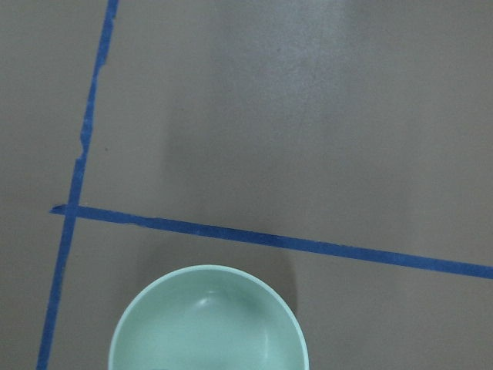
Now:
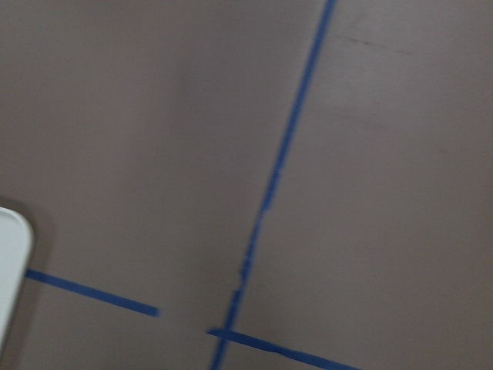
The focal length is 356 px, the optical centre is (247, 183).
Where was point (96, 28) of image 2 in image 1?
out of view
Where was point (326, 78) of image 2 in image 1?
out of view
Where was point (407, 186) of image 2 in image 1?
[253, 16]
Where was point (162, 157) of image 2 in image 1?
out of view
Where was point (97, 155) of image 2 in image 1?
out of view
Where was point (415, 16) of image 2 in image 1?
out of view
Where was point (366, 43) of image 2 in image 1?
out of view
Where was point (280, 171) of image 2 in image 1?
[110, 18]
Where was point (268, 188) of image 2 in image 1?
[98, 39]
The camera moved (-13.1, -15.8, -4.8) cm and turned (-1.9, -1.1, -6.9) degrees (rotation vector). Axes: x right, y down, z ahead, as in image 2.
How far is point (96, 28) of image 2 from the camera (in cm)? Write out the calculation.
In image 1: out of view, so can't triangulate
Depth by eye ≈ 38.1 cm
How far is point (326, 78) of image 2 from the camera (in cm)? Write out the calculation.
In image 1: out of view, so can't triangulate
Depth by eye ≈ 36.5 cm
